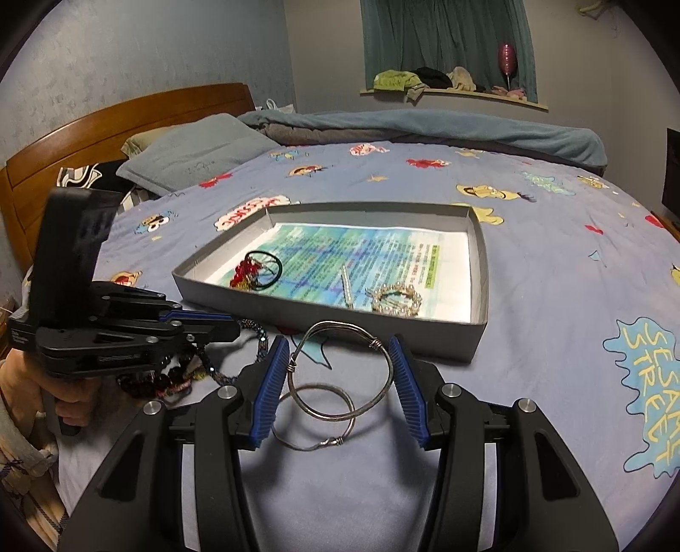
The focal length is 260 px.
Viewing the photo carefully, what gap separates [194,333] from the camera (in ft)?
0.499

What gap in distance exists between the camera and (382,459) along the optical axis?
4.22 inches

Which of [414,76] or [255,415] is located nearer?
[255,415]

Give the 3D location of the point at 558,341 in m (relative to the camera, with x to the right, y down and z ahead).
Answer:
(0.164, 0.047, 0.138)

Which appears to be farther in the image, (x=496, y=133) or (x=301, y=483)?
(x=496, y=133)

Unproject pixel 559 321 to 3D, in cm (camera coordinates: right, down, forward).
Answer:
(17.9, 3.5, 15.2)

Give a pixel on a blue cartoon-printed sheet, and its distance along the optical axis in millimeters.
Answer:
[531,297], 181 millimeters

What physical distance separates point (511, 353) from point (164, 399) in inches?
9.84

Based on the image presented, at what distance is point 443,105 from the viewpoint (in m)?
1.689

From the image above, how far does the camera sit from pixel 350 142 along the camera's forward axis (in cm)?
105.9

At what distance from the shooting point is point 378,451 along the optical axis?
0.365 ft

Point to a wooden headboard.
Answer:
[106, 123]

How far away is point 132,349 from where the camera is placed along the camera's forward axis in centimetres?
10.6

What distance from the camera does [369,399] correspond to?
5.53 inches

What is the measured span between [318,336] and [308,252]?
0.440ft

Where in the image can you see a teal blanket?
(446,127)

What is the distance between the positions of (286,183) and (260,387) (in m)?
0.598

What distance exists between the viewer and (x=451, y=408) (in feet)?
0.222

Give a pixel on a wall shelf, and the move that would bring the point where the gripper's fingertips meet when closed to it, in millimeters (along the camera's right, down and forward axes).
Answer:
(488, 97), offset (1234, -1518, 1353)

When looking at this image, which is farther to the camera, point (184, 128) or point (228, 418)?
point (184, 128)

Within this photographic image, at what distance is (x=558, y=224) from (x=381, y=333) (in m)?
0.351

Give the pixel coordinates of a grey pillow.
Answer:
[199, 156]
